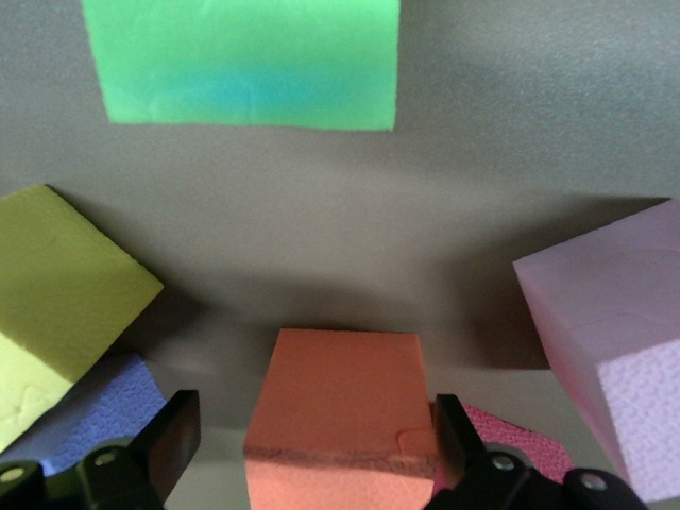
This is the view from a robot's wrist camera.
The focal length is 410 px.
The purple-blue block at pixel <97, 408> lies at a distance from the yellow block at pixel <57, 292> of about 5.4 cm.
Measured in 3D, the distance from the spot at pixel <525, 461> to the orange block at pixel <340, 408> is 5.8 cm.
Of the pair the yellow block at pixel <57, 292> and the purple-blue block at pixel <97, 408>, the one farther out is the purple-blue block.
Looking at the spot at pixel <233, 26> and the orange block at pixel <340, 408>, the one further back is the orange block at pixel <340, 408>.
Looking through the camera, the spot at pixel <241, 325> is about 17.9 cm away.
